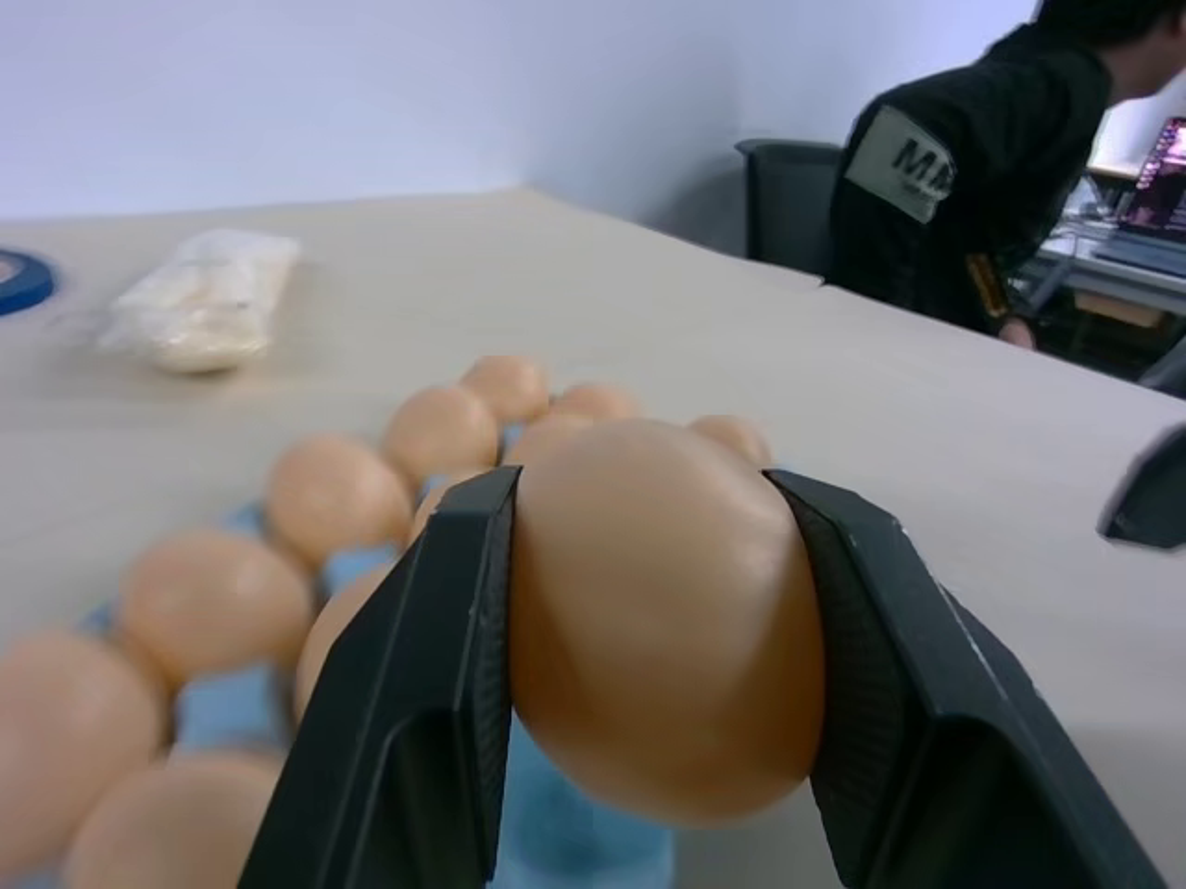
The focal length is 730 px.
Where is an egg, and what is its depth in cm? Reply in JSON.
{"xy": [669, 639], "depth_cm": 7.8}
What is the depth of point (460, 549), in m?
0.075
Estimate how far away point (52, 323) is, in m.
0.392
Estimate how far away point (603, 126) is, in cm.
90.0
